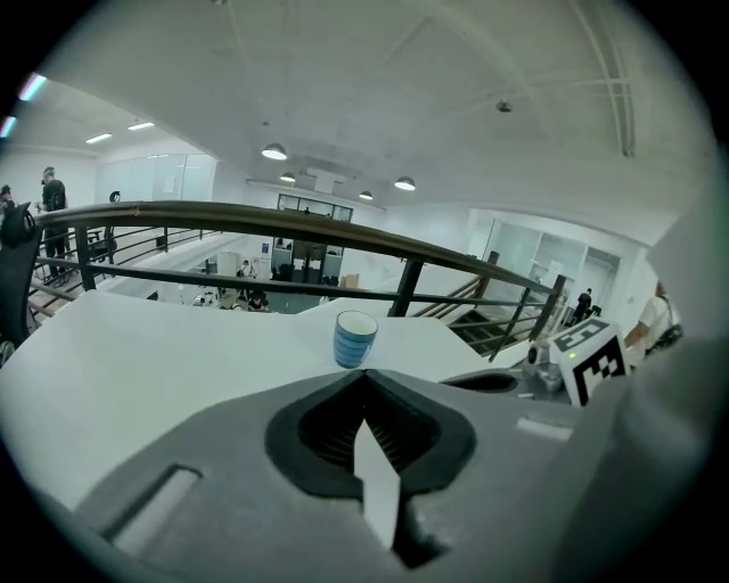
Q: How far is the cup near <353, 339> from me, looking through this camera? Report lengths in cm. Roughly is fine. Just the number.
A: 28
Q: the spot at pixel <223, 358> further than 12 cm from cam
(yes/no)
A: yes
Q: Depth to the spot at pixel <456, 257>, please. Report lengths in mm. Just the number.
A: 679
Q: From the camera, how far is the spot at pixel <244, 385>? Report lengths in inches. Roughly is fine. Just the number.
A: 9
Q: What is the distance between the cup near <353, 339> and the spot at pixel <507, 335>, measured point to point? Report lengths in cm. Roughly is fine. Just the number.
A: 186
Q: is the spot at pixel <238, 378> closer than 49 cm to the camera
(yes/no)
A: yes
